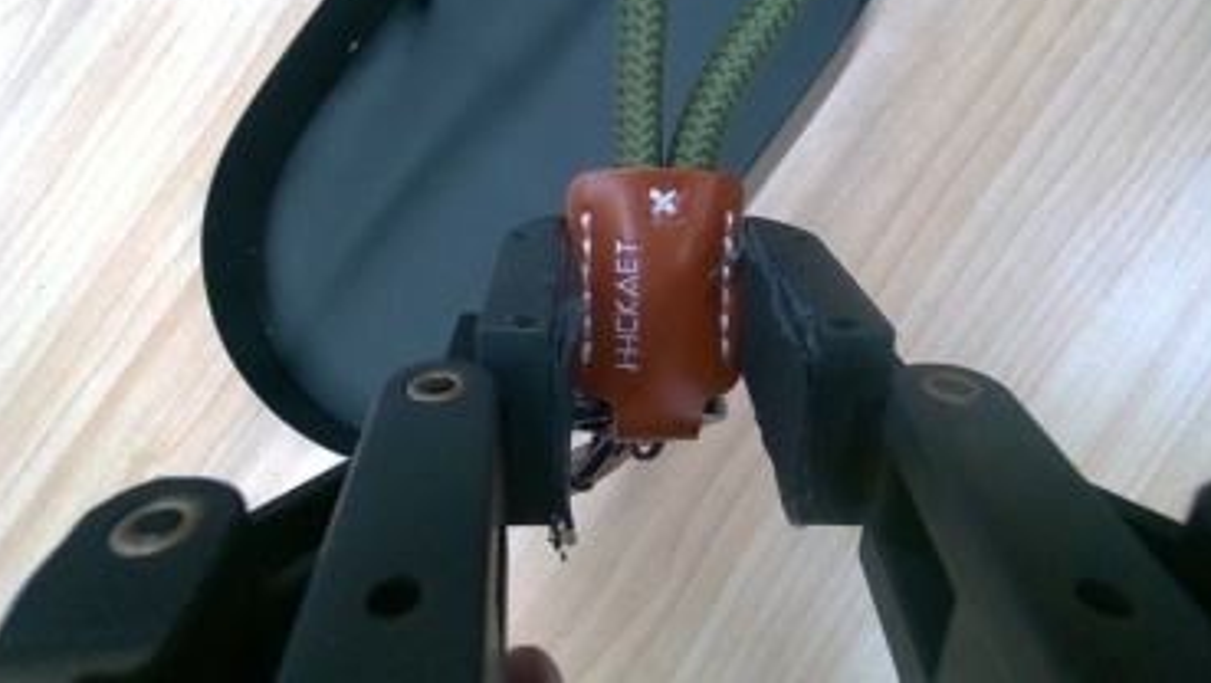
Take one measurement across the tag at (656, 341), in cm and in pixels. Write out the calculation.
True size: about 3.6 cm
Opposite edges: (656, 169), (656, 438)
Apparent size = 438 - 169 = 269 px
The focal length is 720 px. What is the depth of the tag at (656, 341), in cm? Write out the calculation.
Depth = focal length * true size / apparent size = 720 * 3.6 / 269 = 9.6 cm
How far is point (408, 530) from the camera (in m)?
0.057
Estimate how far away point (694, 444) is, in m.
0.258
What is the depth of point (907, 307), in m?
0.254
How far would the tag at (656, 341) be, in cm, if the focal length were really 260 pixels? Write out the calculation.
Depth = focal length * true size / apparent size = 260 * 3.6 / 269 = 3.5 cm
